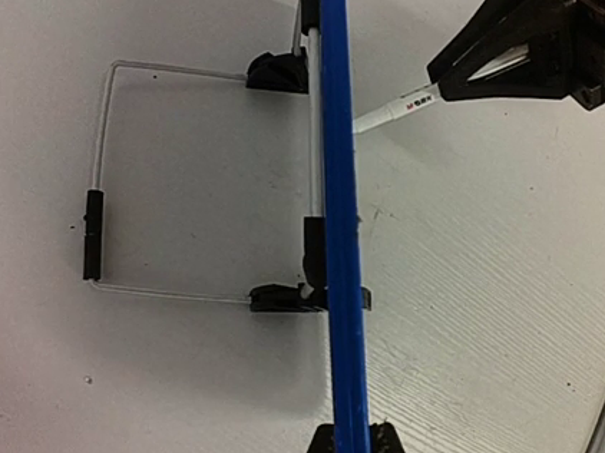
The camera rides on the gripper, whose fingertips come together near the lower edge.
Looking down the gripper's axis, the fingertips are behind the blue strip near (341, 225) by 1.3 cm.
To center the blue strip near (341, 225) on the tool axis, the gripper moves 0.4 cm left and 4.4 cm up.
